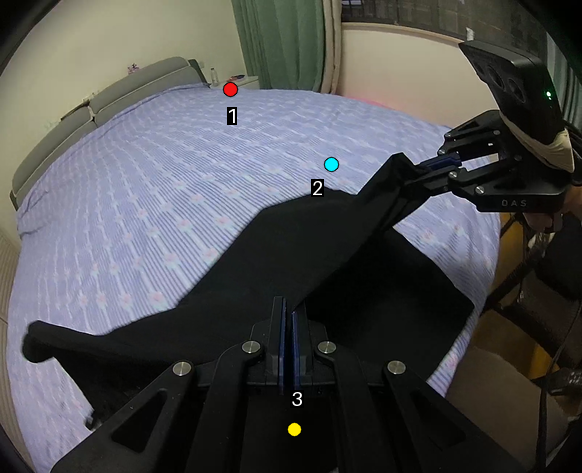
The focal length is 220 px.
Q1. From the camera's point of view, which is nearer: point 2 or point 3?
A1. Point 3.

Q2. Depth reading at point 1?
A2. Roughly 1099 mm.

